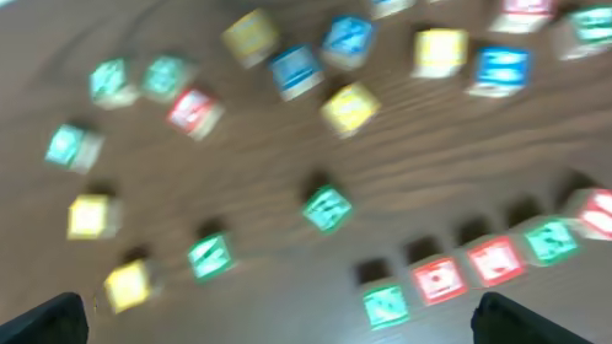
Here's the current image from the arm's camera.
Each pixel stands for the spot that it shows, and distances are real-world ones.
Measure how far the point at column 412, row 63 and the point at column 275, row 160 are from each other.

151 millimetres

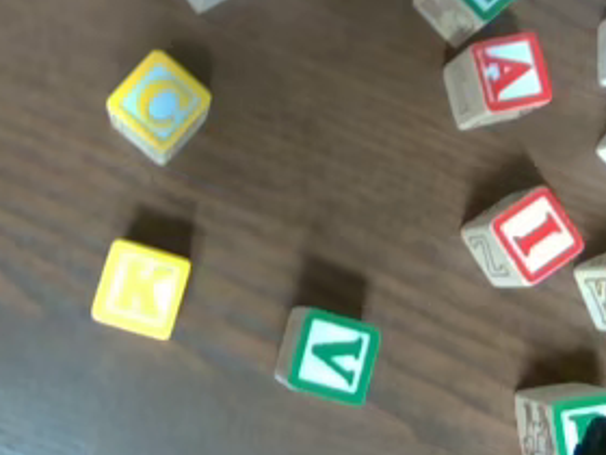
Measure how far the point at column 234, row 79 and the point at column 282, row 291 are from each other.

92 millimetres

